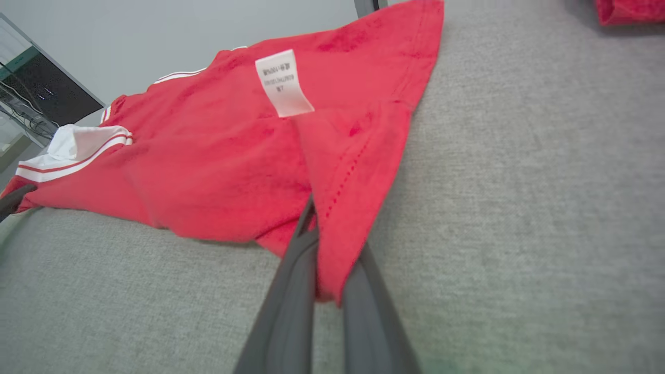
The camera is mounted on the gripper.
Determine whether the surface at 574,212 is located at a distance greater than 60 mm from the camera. Yep.
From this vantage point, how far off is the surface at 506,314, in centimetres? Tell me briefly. Along the camera's viewing axis, the surface at 506,314 is 8.2 cm out.
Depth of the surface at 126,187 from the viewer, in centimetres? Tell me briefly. Relative to the camera, the surface at 126,187 sits at a depth of 19.4 cm.
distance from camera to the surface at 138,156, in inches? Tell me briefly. The surface at 138,156 is at a depth of 8.1 in.
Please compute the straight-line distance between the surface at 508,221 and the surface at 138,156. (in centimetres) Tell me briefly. The estimated distance from the surface at 138,156 to the surface at 508,221 is 25.3 cm.
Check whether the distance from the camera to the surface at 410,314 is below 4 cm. Nope.
